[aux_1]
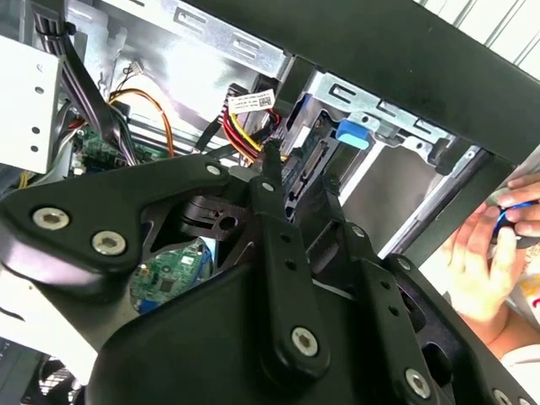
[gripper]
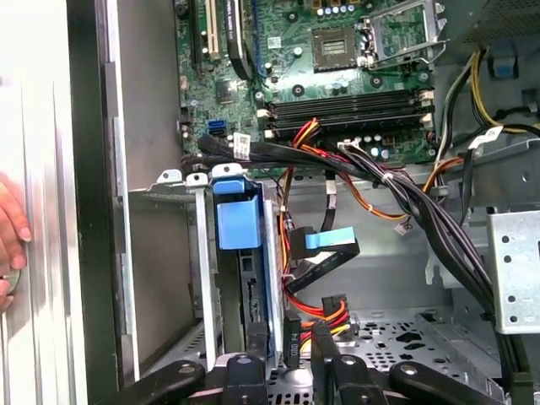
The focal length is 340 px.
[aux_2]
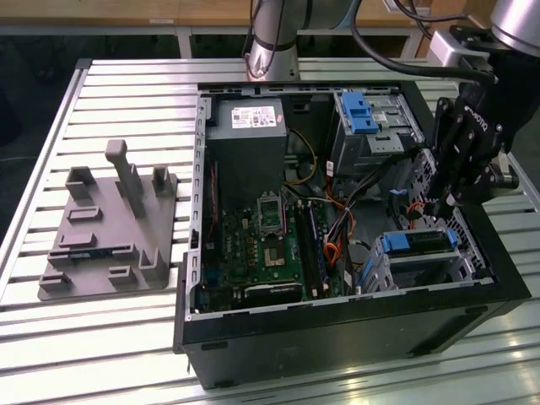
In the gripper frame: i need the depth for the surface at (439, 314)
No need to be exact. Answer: 31cm
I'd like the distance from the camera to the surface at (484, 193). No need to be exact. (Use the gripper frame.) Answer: 23cm
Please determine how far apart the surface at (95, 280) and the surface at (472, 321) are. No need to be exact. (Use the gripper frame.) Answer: 28cm
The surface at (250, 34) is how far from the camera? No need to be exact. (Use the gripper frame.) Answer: 28cm
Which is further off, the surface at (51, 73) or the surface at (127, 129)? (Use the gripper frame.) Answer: the surface at (51, 73)
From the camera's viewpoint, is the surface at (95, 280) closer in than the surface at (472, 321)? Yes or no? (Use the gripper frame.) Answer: yes
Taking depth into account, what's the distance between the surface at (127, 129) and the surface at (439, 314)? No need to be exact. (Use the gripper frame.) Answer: 31cm
